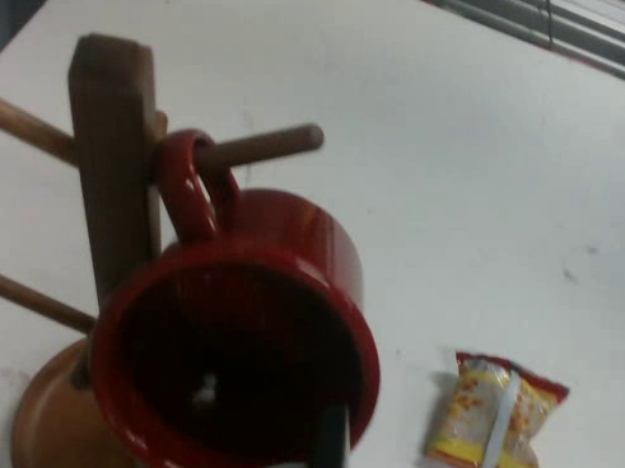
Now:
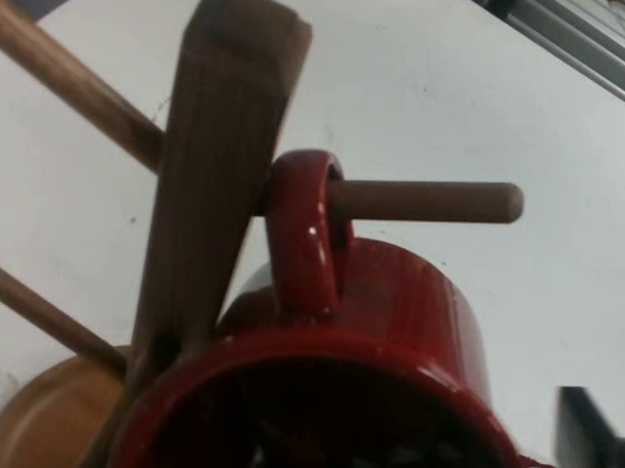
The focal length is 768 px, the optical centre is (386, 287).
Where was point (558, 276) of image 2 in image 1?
[471, 200]
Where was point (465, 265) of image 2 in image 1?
[388, 207]
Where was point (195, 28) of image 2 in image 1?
[73, 66]
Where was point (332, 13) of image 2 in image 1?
[231, 12]
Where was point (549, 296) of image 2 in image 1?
[466, 219]
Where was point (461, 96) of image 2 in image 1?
[359, 61]
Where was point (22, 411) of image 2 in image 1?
[36, 394]
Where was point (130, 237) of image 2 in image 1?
hidden
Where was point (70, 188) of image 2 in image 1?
[35, 211]
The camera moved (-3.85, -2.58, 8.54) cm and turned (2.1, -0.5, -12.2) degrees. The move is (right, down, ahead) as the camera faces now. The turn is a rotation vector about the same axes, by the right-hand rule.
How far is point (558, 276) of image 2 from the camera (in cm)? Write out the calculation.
Match in image 1: (471, 200)
Lens distortion: small
With the camera's turn undone = (471, 200) rotated by (-2.1, 0.5, 12.2) degrees = (491, 249)
Disparity in x = 491 - 558 = -67 px
Pixels from centre = 491 - 386 = 105 px
Depth = (focal length * move right - pixels from centre * move ahead) / disparity = (768 * (-3.85) - 105 * 8.54) / (-67) = (-2956.8 - 896.7) / (-67) = -3853.5 / (-67) = 57.5 cm
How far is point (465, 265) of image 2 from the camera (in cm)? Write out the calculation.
Match in image 1: (388, 207)
Lens distortion: small
With the camera's turn undone = (388, 207) rotated by (-2.1, 0.5, 12.2) degrees = (408, 238)
Disparity in x = 408 - 465 = -57 px
Pixels from centre = 408 - 386 = 22 px
Depth = (focal length * move right - pixels from centre * move ahead) / disparity = (768 * (-3.85) - 22 * 8.54) / (-57) = (-2956.8 - 187.88) / (-57) = -3144.68 / (-57) = 55.2 cm
